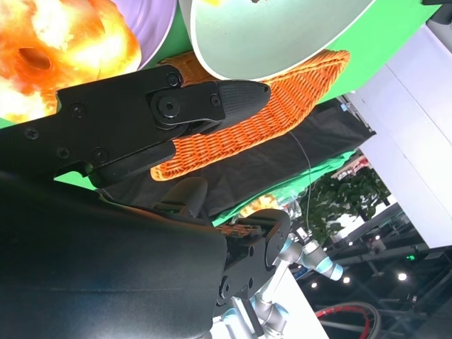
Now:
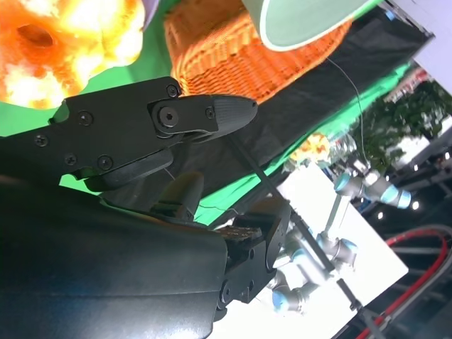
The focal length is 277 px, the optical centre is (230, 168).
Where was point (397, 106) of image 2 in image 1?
[341, 183]
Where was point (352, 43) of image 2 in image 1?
[311, 122]
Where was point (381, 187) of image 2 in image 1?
[318, 257]
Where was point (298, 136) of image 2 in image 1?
[251, 195]
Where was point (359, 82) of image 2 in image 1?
[312, 158]
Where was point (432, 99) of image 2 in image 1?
[370, 183]
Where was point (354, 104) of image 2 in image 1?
[305, 176]
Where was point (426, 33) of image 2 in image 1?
[370, 129]
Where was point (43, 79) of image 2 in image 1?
[29, 96]
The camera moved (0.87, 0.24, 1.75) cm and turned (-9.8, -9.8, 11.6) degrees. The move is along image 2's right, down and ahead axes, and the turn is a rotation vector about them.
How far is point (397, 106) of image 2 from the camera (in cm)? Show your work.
In image 1: (341, 183)
Lens distortion: small
With the camera's turn undone = (341, 183) rotated by (9.8, 9.8, -11.6) degrees = (398, 105)
Parallax in x = 398 − 397 = 1 px, too small to triangulate
Depth ≈ 373.3 cm
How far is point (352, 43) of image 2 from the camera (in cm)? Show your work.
In image 1: (311, 122)
Lens distortion: small
With the camera's turn undone = (311, 122) rotated by (9.8, 9.8, -11.6) degrees = (354, 44)
Parallax in x = 354 − 352 = 2 px, too small to triangulate
Depth ≈ 102.6 cm
